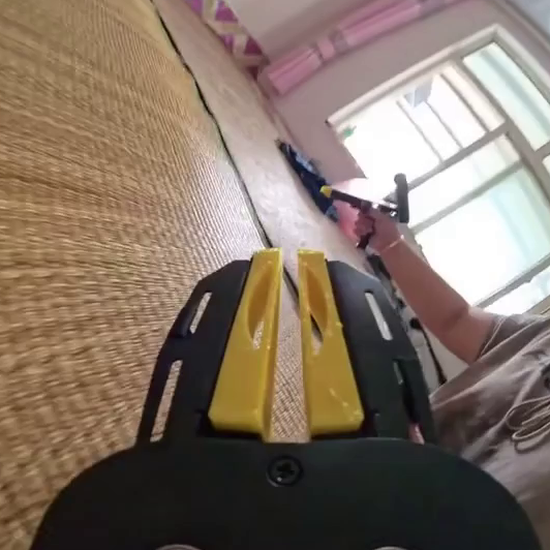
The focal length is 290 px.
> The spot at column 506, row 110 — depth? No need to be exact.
2.1 metres, roughly.
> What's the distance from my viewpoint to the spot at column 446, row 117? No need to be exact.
Somewhere near 2.4 metres.
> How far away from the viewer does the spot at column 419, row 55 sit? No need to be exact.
I'd estimate 2.2 metres.
